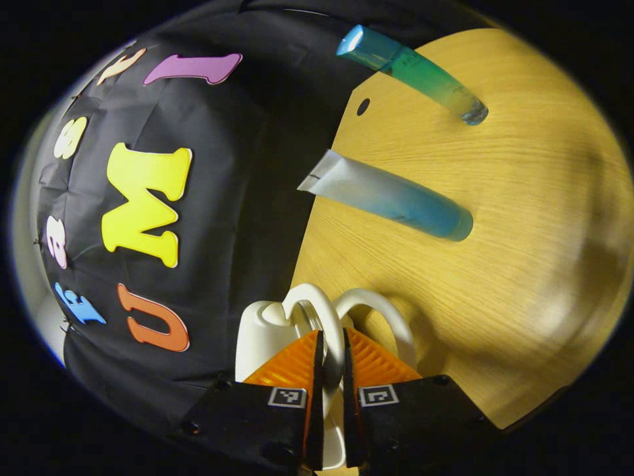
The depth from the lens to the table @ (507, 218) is 10.8 cm.
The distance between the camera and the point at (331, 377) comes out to 8.8 cm.
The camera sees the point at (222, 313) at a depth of 56.6 cm.
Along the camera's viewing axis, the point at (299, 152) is 50.2 cm out.
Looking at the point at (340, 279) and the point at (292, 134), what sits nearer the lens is the point at (340, 279).
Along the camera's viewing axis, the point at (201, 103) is 39.0 cm out.
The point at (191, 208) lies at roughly 47.8 cm from the camera.
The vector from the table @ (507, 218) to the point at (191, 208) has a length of 60.5 cm.
